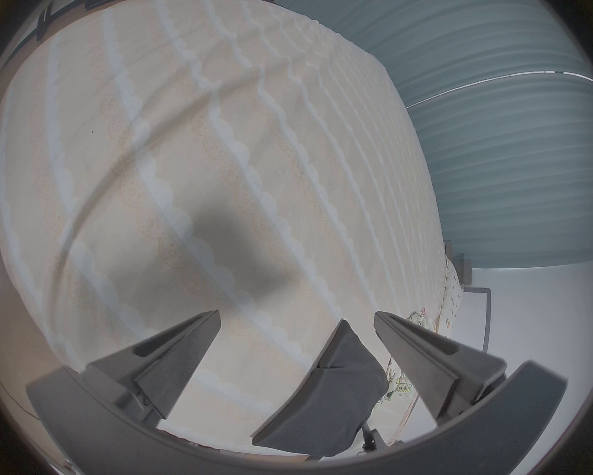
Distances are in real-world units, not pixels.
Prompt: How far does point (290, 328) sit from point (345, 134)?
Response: 29.7 cm

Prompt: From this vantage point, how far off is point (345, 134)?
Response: 25.1 cm

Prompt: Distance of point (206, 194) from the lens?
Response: 12.2 cm

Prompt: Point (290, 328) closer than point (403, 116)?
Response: yep

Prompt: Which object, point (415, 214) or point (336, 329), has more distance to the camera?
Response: point (415, 214)

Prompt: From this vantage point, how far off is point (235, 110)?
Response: 13.5 cm

